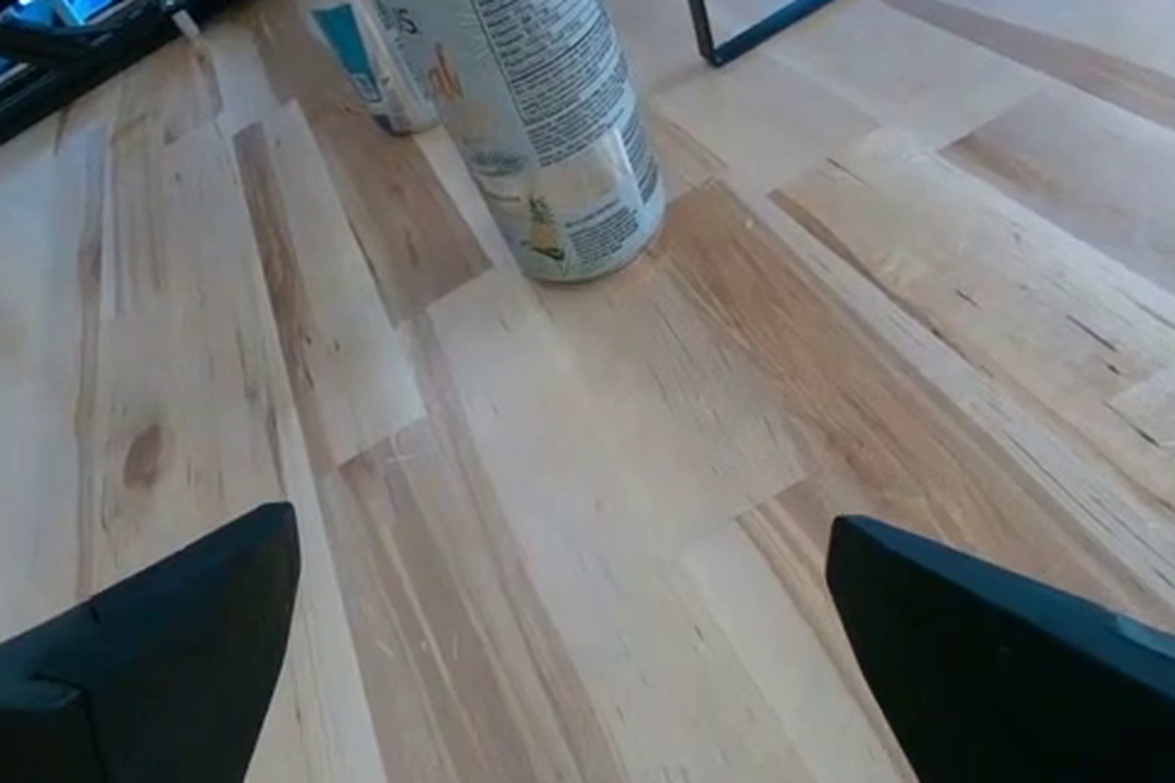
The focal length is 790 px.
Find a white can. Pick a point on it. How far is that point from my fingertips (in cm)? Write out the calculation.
Where the fingertips would meet: pixel (582, 543), depth ≈ 10.9 cm
White can: pixel (505, 28), depth ≈ 20.0 cm
Ahead = object depth - fingertip depth = 20.0 - 10.9 = 9.1 cm
Right of the fingertips ≈ -1.0 cm
Down from the fingertips ≈ -11.5 cm
Straight-line distance = sqrt(ahead^2 + right^2 + down^2) = sqrt(9.1^2 + (-1.0)^2 + (-11.5)^2) = 14.7 cm
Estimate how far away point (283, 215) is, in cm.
37.8
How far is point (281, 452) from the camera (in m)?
0.277
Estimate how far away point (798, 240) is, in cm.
24.4
